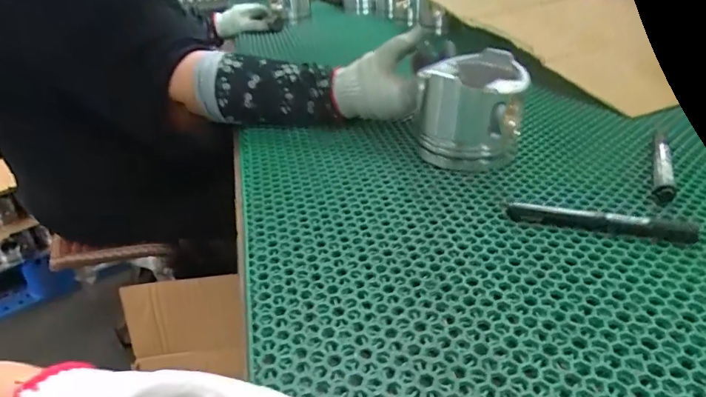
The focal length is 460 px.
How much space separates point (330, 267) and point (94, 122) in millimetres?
482

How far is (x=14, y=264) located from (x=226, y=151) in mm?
842

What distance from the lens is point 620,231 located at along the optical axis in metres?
0.374

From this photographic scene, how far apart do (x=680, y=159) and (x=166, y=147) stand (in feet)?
2.113

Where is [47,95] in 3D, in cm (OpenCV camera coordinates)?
(-43.1, -14.5, 64.3)

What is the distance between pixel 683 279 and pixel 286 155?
386mm

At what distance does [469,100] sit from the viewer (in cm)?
44.4

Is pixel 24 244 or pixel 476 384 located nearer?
pixel 476 384

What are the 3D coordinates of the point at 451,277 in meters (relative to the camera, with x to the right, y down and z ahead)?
(0.075, 0.060, 0.347)

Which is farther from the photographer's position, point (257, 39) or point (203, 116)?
point (257, 39)

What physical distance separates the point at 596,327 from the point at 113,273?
1.171m

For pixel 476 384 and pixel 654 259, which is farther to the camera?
pixel 654 259

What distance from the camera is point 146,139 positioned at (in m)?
0.653

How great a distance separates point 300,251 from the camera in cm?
38.3

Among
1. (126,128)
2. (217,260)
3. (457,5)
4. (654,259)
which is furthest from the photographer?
(217,260)

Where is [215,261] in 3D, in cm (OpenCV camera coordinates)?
(-31.9, 14.5, 105.9)

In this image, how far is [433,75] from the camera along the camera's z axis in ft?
1.494

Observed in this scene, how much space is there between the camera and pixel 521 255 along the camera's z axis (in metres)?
0.362

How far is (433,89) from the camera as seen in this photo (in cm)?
46.0

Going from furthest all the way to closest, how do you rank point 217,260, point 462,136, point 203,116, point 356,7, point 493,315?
point 356,7
point 217,260
point 203,116
point 462,136
point 493,315

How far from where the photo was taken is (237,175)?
0.506 m

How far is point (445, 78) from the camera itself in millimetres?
450

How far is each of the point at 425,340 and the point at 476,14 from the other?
673 millimetres
